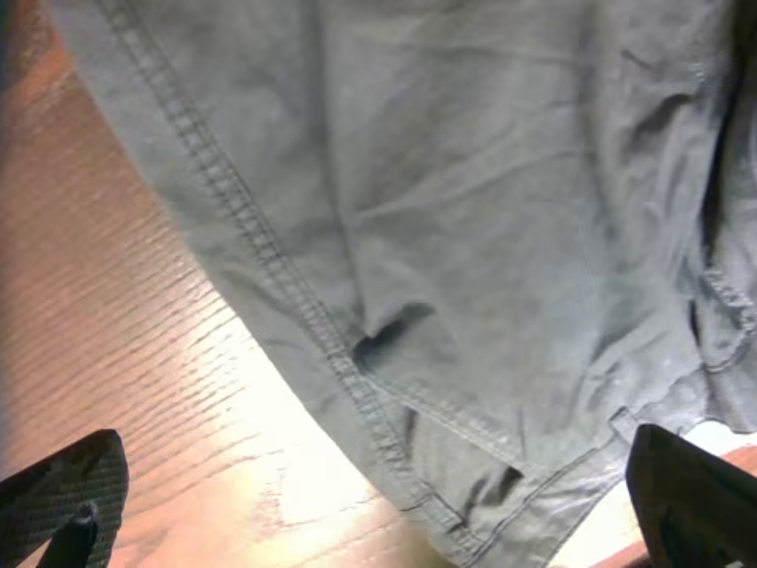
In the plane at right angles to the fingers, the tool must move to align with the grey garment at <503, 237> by 5 cm right and 0 cm up.
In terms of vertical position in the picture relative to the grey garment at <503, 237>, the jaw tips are further down.
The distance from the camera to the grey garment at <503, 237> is 20 cm.
